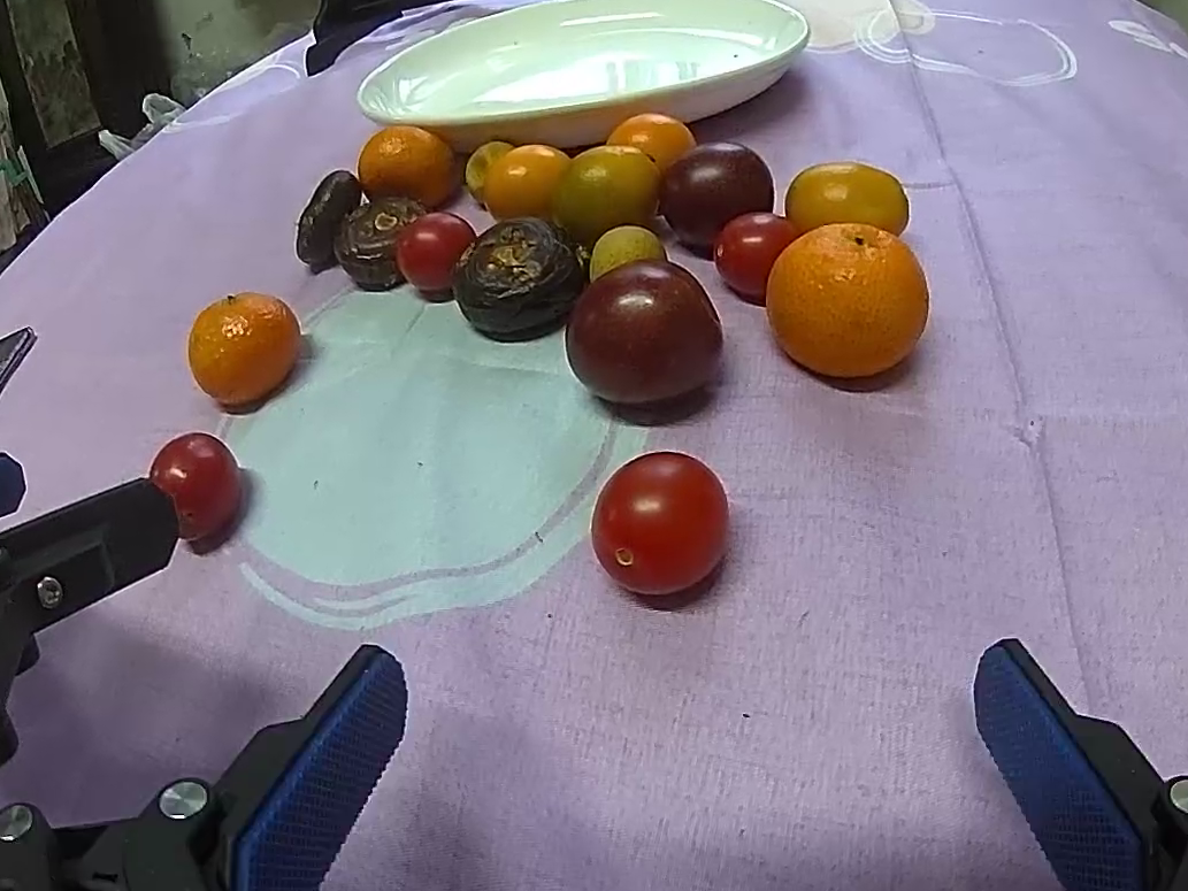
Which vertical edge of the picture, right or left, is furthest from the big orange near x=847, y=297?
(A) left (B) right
A
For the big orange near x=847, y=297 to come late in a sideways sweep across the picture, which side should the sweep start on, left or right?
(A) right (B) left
B
